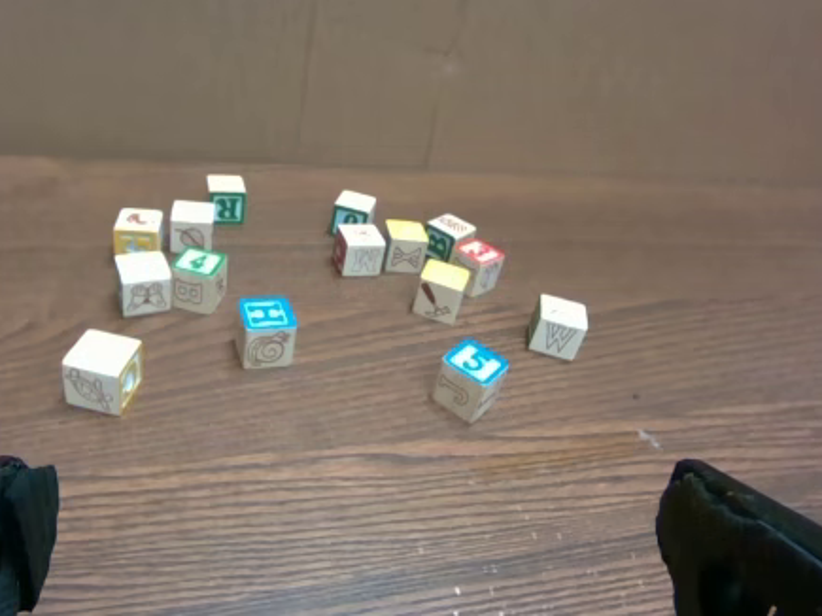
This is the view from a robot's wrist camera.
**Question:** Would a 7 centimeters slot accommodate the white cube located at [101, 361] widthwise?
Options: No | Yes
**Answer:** Yes

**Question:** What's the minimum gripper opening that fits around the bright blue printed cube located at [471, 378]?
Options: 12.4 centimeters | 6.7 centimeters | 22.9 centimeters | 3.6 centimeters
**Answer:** 3.6 centimeters

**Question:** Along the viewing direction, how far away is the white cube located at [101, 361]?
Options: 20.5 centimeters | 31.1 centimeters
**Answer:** 31.1 centimeters

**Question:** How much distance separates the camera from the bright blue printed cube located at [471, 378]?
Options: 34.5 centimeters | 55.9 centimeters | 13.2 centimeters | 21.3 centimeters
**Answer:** 34.5 centimeters

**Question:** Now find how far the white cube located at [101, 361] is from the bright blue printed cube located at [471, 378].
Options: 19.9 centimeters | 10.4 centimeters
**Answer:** 19.9 centimeters

